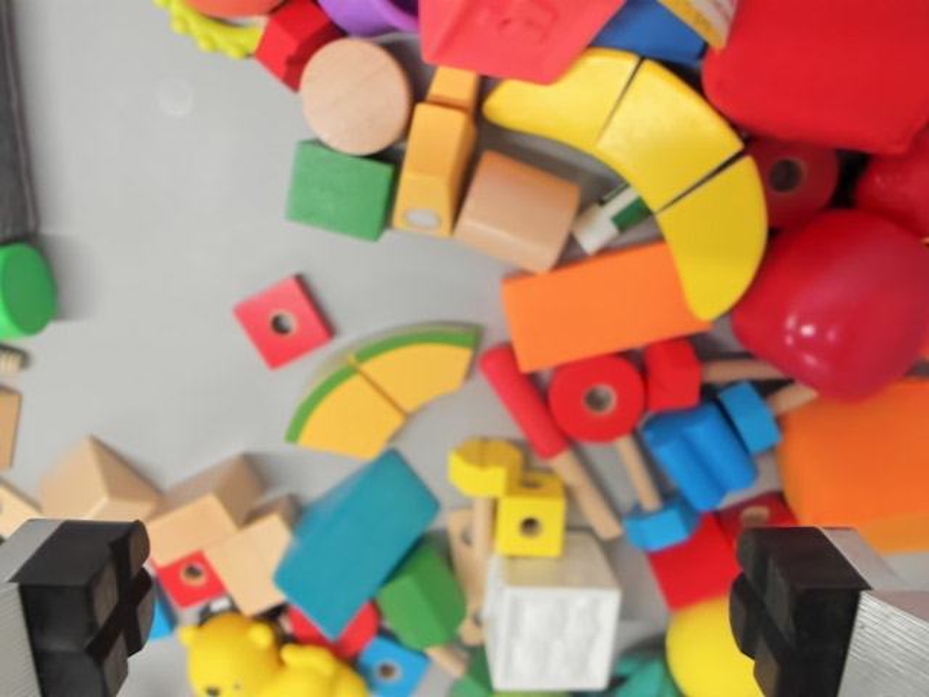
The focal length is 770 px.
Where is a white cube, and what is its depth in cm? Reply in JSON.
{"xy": [549, 609], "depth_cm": 34.6}
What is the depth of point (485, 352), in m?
0.360
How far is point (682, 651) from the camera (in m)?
0.367
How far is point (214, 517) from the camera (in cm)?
33.9
